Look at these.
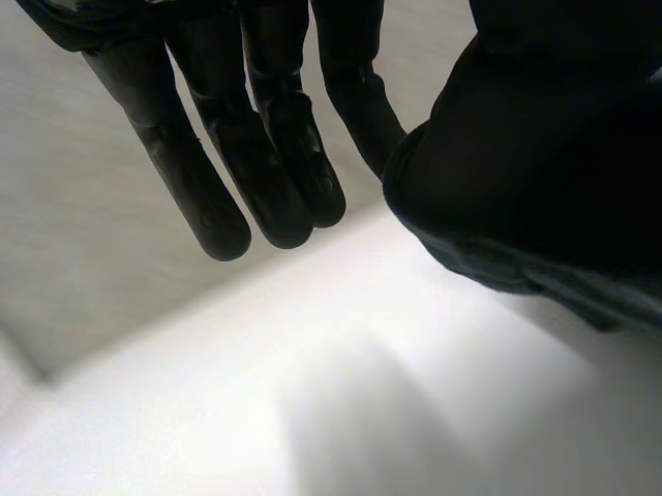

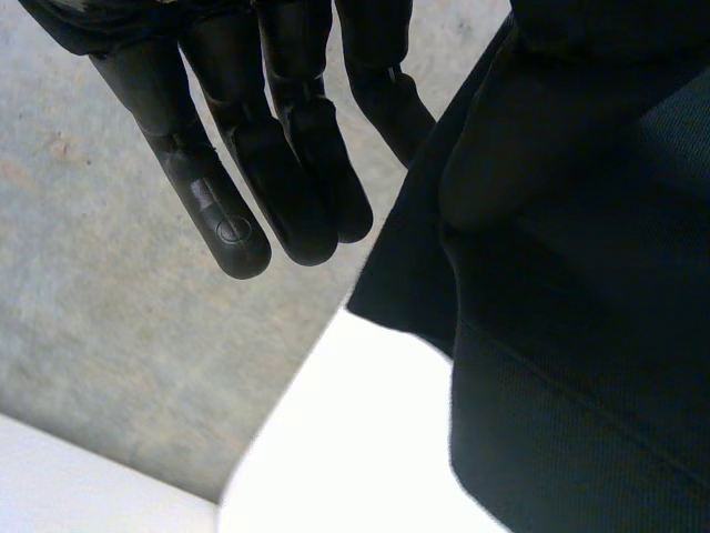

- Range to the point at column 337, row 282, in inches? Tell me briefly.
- It's about 25.0 in away.
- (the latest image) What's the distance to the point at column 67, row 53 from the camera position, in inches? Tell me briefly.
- Estimated at 20.2 in.
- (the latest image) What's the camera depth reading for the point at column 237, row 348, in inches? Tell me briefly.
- Approximately 24.0 in.
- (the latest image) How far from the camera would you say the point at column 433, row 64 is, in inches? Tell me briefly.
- Close to 24.9 in.
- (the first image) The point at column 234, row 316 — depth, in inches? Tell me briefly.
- 20.6 in, roughly.
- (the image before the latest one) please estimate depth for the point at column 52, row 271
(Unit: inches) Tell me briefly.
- I'd estimate 23.9 in.
